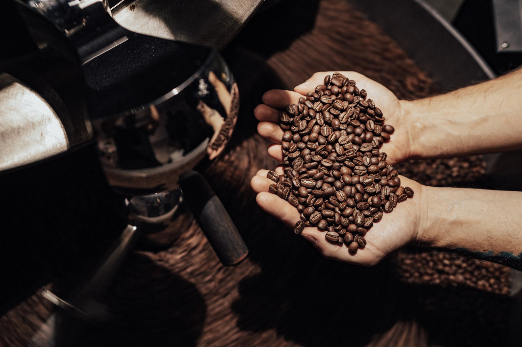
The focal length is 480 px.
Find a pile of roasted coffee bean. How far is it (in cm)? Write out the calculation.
Location: (338, 163)
Edge pixels: (325, 77), (352, 252)
Size in the image = sqrt((352 - 325)^2 + (252 - 77)^2) = 177 px
Actual size ≈ 19.5 cm
Depth = focal length * actual size / size in the image = 480 * 19.5 / 177 = 52.9 cm
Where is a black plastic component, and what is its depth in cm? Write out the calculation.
Location: (213, 218)
Edge pixels: (186, 172), (239, 262)
Size in the image = sqrt((239 - 186)^2 + (262 - 172)^2) = 104 px
Actual size ≈ 9.9 cm
Depth = focal length * actual size / size in the image = 480 * 9.9 / 104 = 45.7 cm
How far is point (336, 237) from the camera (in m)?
0.50
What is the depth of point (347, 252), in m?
0.50
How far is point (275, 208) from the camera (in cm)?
49.9
